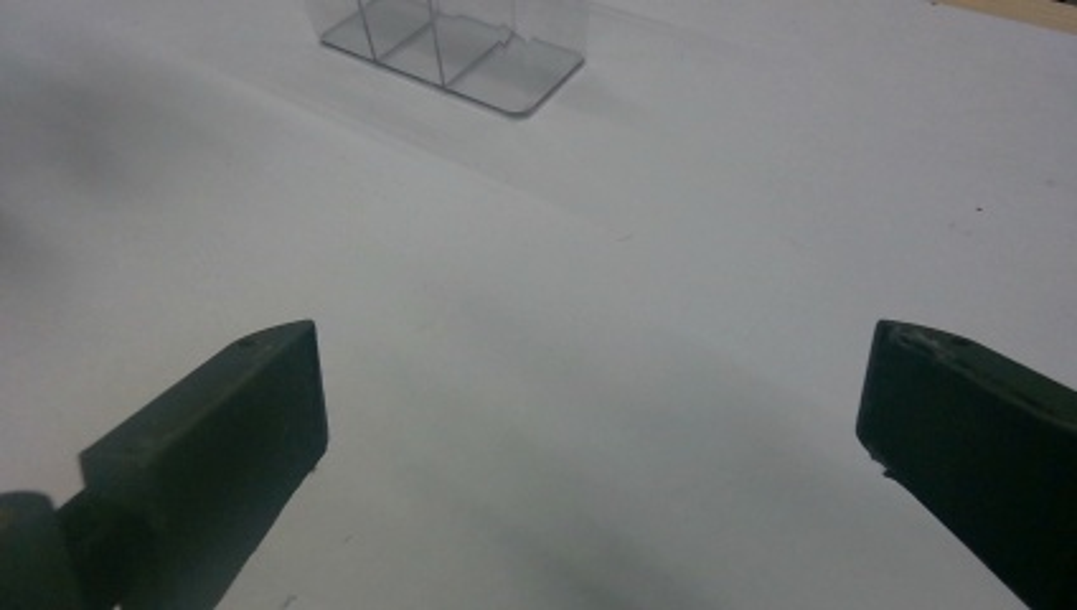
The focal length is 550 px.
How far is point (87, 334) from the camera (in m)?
0.18
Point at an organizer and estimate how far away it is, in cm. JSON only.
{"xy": [491, 49], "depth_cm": 23.7}
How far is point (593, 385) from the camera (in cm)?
16.6
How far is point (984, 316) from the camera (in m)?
0.18
